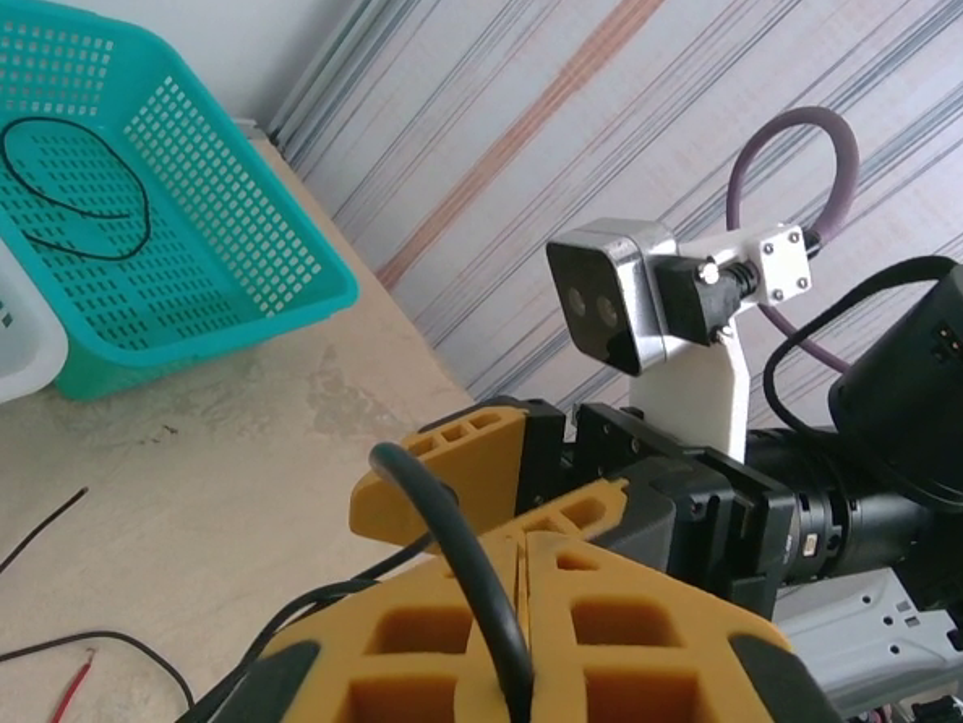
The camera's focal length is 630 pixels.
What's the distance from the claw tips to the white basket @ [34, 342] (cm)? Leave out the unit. 37.4
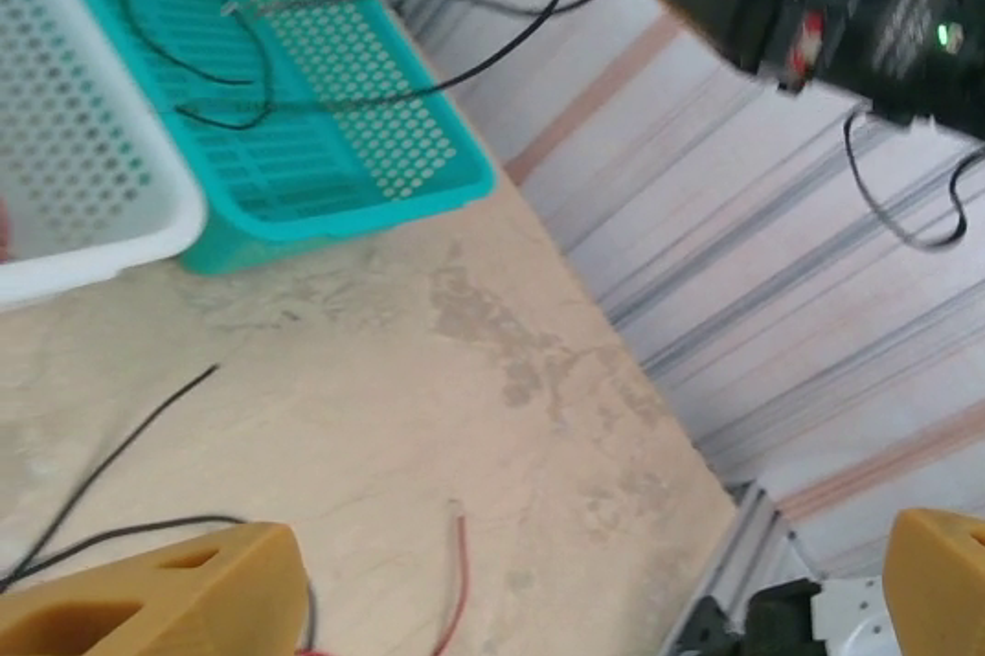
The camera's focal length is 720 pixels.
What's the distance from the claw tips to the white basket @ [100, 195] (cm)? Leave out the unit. 40.7
